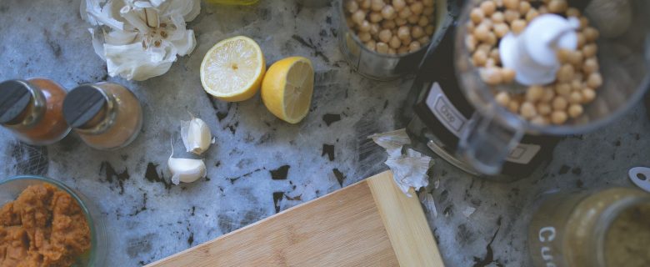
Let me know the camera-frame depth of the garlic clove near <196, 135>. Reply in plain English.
I'd estimate 687 mm.

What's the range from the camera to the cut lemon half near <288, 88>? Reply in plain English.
Its depth is about 666 mm.

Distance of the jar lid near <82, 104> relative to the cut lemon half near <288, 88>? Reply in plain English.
Close to 174 mm.

